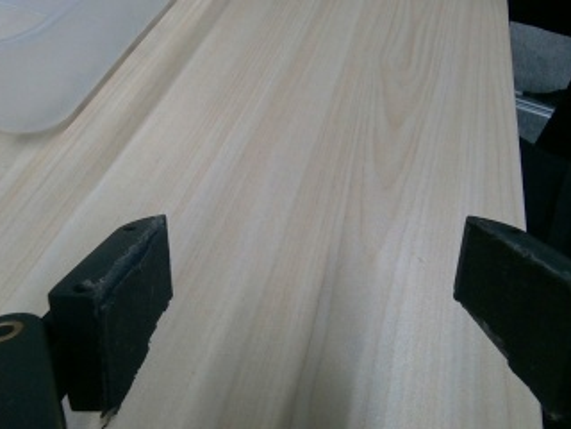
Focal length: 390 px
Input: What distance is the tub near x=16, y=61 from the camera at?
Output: Approximately 0.134 m.
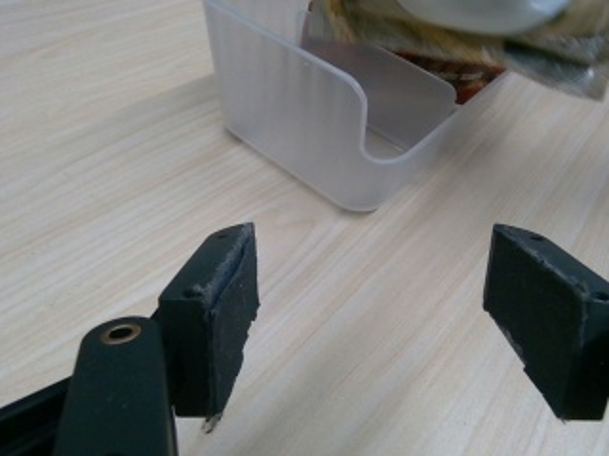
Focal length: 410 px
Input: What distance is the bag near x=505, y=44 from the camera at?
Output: Approximately 0.193 m.
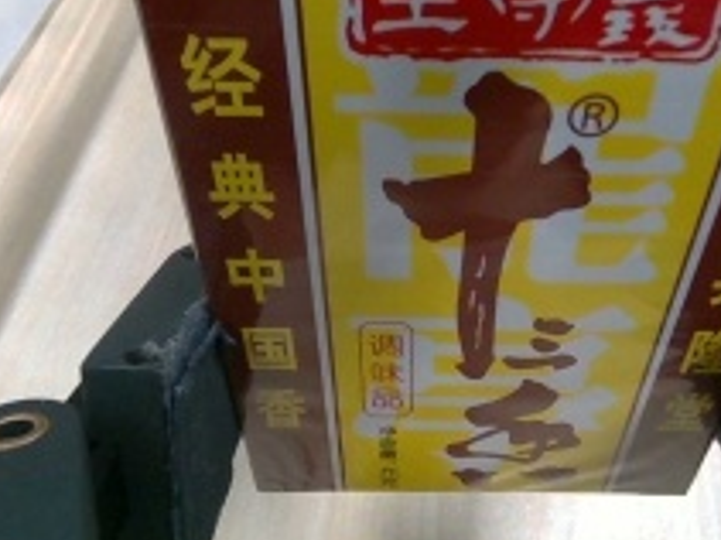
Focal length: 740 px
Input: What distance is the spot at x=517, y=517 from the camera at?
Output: Approximately 0.155 m.
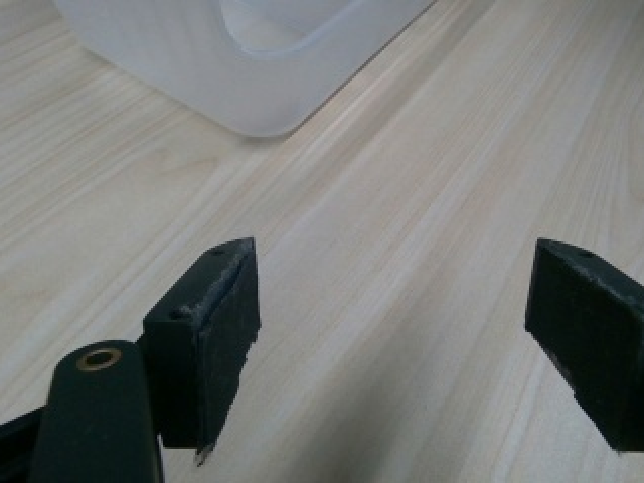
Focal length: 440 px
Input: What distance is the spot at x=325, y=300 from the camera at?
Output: Approximately 0.160 m.
